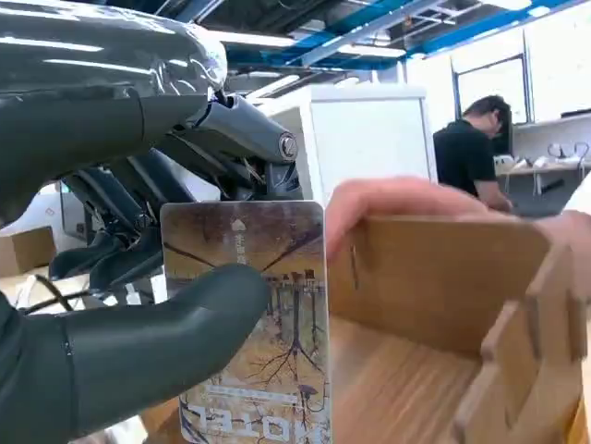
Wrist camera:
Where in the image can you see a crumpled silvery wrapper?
No crumpled silvery wrapper visible

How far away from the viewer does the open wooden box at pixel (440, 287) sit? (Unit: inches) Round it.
7 in

